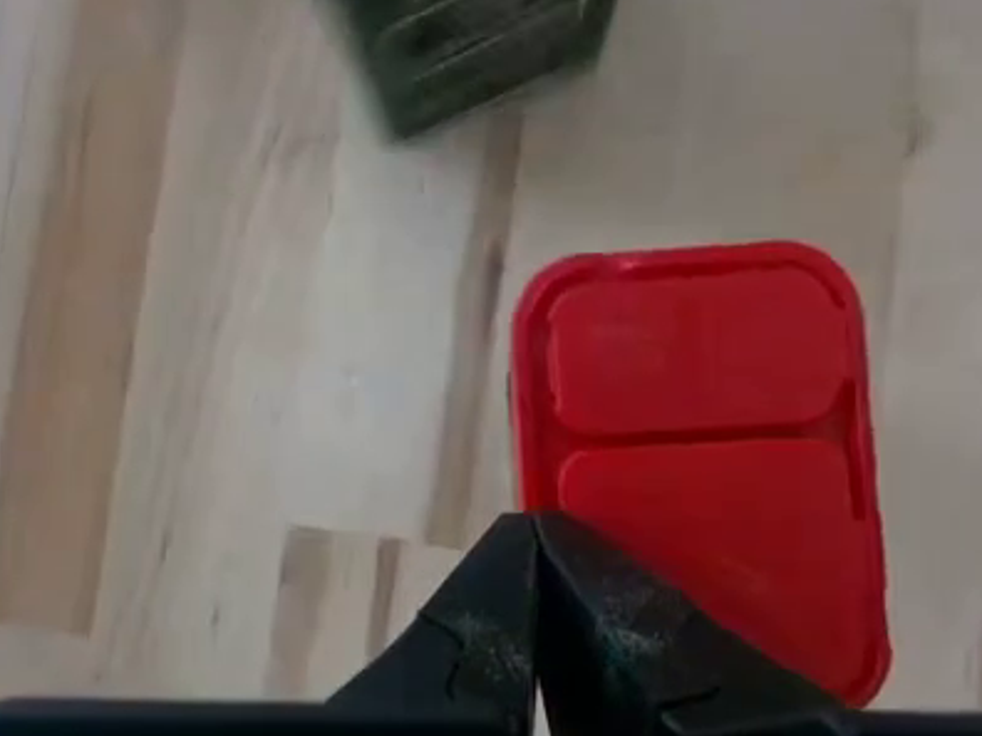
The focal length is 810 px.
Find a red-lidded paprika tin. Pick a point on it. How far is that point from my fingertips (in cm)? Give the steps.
Where the fingertips would meet: pixel (523, 548), depth ≈ 11.0 cm
Red-lidded paprika tin: pixel (703, 452), depth ≈ 10.8 cm
Forward = object depth - fingertip depth = 10.8 - 11.0 = -0.2 cm
Right of the fingertips ≈ 2.4 cm
Down from the fingertips ≈ -1.3 cm
Total distance = sqrt(forward^2 + right^2 + down^2) = sqrt((-0.2)^2 + 2.4^2 + (-1.3)^2) = 2.7 cm
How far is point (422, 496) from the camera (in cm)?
19.0
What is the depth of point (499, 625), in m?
0.072
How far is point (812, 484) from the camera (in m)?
0.107
